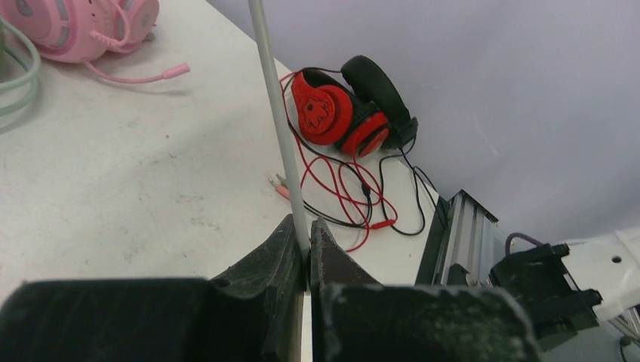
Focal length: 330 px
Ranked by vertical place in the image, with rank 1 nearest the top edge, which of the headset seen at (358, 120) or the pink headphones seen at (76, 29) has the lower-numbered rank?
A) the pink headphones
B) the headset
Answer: A)
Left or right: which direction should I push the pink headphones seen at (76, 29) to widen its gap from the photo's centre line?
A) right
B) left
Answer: B)
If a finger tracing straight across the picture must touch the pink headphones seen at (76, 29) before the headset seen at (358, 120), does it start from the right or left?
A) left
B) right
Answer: A)
